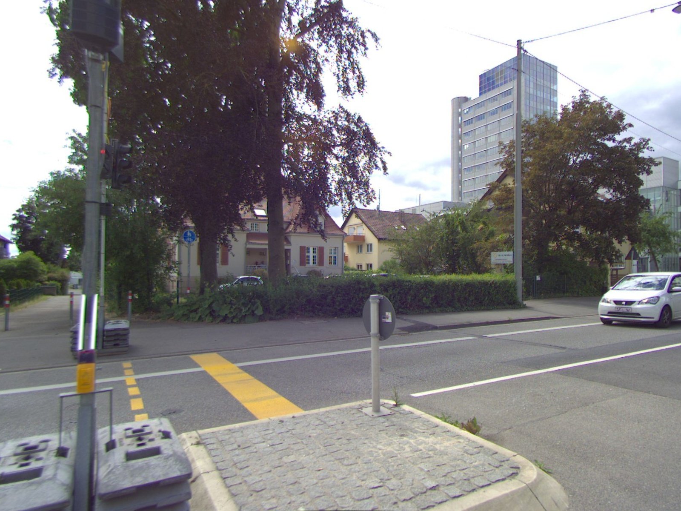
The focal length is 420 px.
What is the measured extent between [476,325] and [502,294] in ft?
17.0

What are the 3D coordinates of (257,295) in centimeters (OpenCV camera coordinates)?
(-246, 115, 1249)

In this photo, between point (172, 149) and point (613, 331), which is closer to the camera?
point (613, 331)

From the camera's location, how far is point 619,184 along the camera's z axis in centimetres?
2130

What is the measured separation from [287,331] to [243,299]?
109 inches

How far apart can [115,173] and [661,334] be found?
11.9 meters

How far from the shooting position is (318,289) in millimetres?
12871

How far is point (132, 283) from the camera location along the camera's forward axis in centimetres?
1444

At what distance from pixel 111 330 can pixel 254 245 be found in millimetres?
30860

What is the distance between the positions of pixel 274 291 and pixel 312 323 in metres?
2.20

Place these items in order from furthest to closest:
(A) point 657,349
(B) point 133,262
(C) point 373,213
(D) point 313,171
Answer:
(C) point 373,213, (D) point 313,171, (B) point 133,262, (A) point 657,349

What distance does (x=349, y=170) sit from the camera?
19797 millimetres

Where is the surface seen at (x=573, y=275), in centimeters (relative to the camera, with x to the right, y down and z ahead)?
(1297, 107, 2314)

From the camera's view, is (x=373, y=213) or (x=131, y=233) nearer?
(x=131, y=233)

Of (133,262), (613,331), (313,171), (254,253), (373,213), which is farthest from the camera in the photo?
(373,213)

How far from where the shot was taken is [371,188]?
738 inches

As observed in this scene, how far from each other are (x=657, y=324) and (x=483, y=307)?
16.9ft

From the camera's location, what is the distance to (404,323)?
11.4 meters

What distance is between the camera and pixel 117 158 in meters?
8.28

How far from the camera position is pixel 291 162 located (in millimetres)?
15372

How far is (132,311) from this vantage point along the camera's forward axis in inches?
600

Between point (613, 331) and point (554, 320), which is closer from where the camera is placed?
point (613, 331)

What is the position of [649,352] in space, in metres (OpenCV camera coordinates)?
(5.34, 1.62, 7.15)
